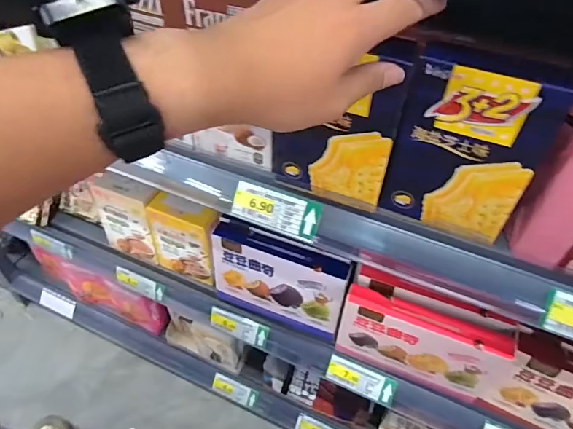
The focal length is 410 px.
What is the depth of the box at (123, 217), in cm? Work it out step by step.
Opposite edges: (96, 175), (155, 263)
Physical size ≈ 16.4 cm
Size in the image = √((155 − 96)² + (263 − 175)²) = 106 px
Depth = focal length × physical size / size in the image = 410 × 16.4 / 106 = 63.4 cm
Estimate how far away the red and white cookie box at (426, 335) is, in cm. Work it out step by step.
Opposite edges: (344, 302), (513, 372)
Physical size ≈ 22.5 cm
Size in the image = √((513 − 344)² + (372 − 302)²) = 183 px
Depth = focal length × physical size / size in the image = 410 × 22.5 / 183 = 50.4 cm
